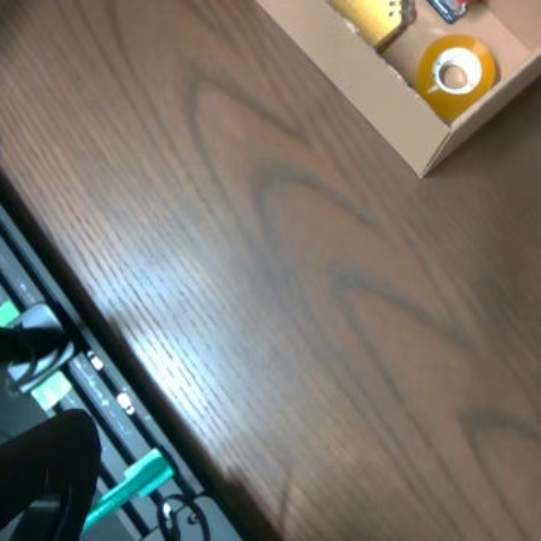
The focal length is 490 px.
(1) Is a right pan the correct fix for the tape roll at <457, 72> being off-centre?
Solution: yes
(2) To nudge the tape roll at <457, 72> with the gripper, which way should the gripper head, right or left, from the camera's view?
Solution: right
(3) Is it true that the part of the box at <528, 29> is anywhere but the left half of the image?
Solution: yes
